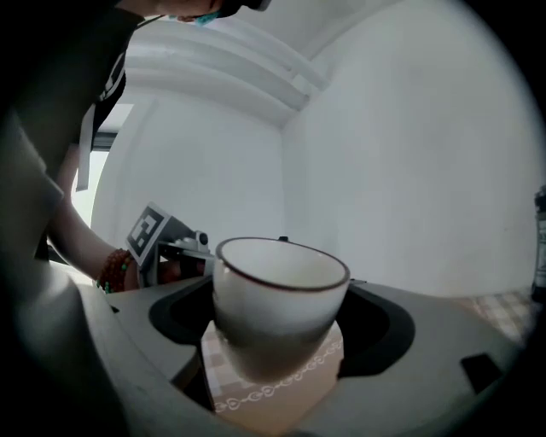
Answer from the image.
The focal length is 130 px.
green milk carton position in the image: no green milk carton in view
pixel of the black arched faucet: not visible
sensor-to-point (191, 180) distance (centimetres): 58
